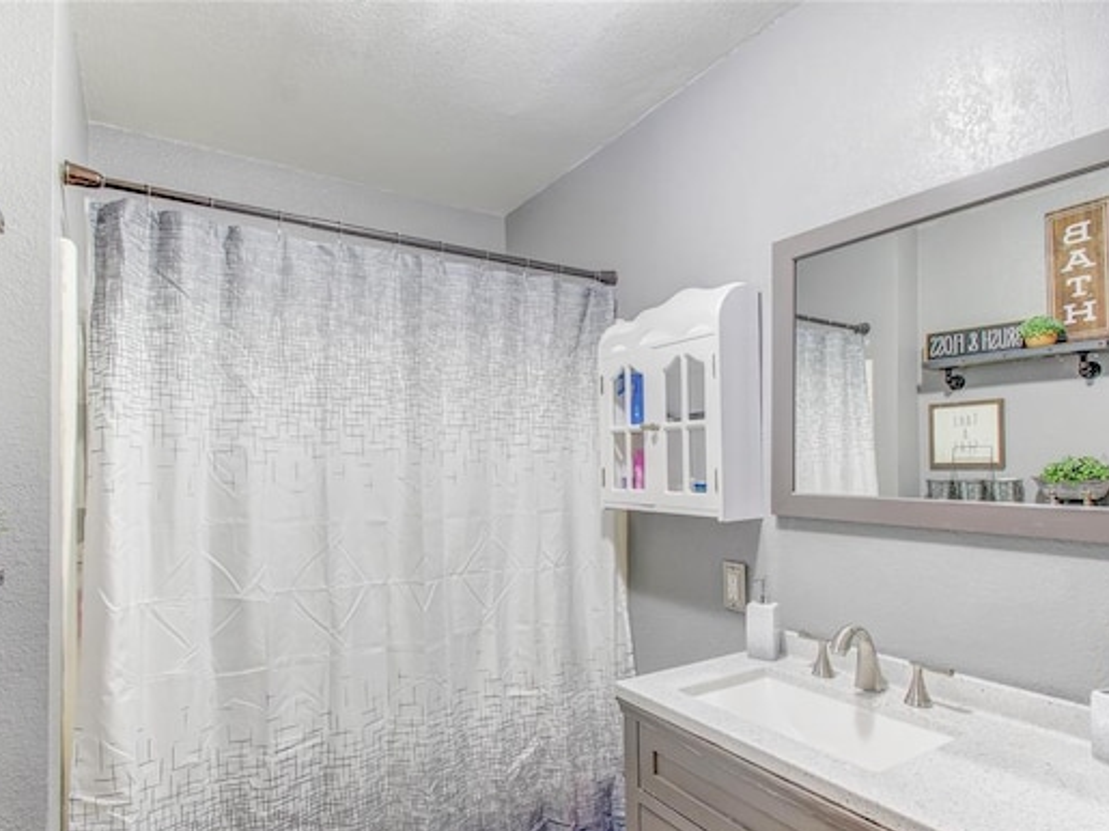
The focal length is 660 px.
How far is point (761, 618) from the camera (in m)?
1.634
